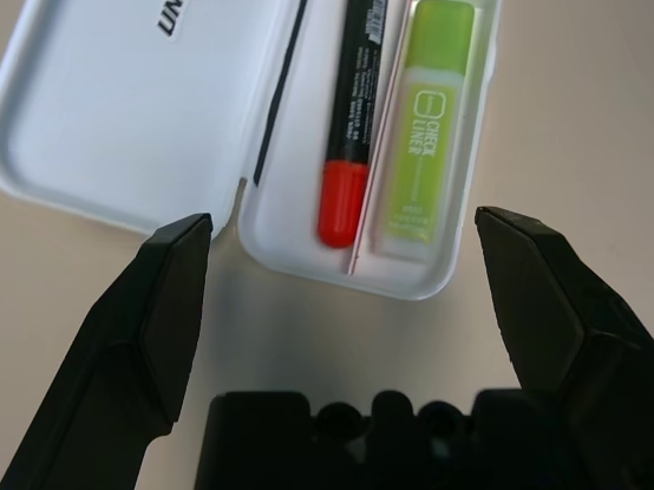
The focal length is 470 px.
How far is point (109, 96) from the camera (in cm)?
15.7
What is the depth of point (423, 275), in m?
0.183
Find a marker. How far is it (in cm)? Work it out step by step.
Position in the image: (346, 167)
Edges: (333, 103), (373, 108)
Size in pixels = √((373 − 333)² + (108 − 103)²) = 40 px
Real size ≈ 1.6 cm
Distance = focal length × real size / size in pixels = 470 × 1.6 / 40 = 18.8 cm
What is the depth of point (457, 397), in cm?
17.2
